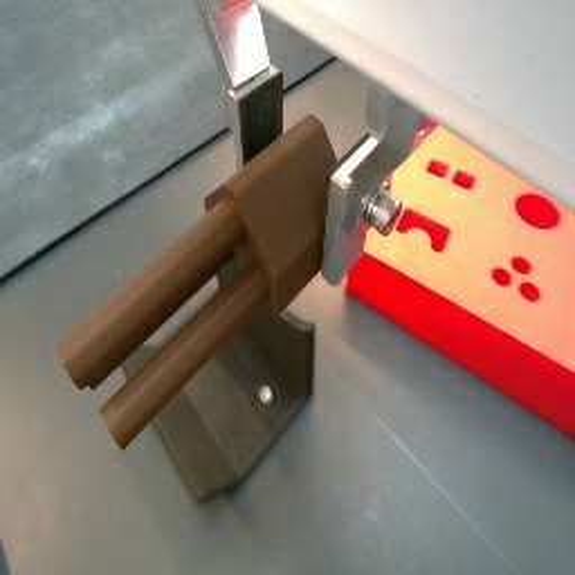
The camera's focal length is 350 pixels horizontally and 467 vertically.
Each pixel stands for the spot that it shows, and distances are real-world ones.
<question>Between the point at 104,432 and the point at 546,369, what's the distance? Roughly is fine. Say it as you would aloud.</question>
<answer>Thirteen inches</answer>
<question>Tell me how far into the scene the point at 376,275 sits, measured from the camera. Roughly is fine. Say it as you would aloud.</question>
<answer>Twelve inches</answer>
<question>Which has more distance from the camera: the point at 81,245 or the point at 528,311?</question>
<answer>The point at 81,245</answer>
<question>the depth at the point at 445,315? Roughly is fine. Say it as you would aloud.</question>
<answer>Eleven inches</answer>
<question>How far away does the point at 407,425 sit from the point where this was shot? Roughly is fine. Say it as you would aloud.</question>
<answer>Eleven inches</answer>
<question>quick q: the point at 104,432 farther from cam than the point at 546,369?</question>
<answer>Yes</answer>
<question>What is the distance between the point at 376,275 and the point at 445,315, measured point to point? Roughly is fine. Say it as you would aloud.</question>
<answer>Two inches</answer>
